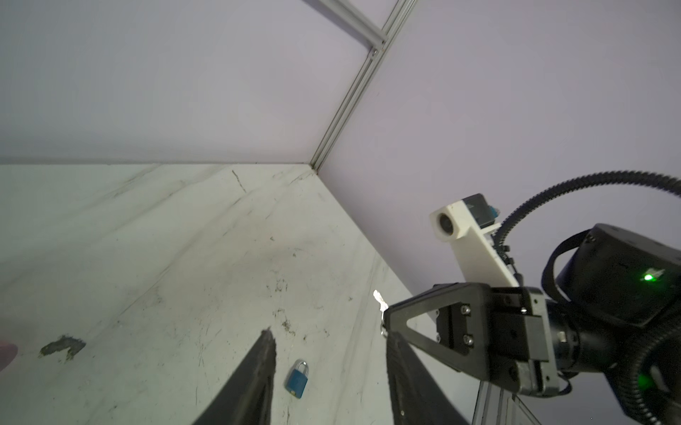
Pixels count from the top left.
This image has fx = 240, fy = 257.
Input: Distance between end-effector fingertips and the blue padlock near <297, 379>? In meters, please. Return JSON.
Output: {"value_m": 0.306}
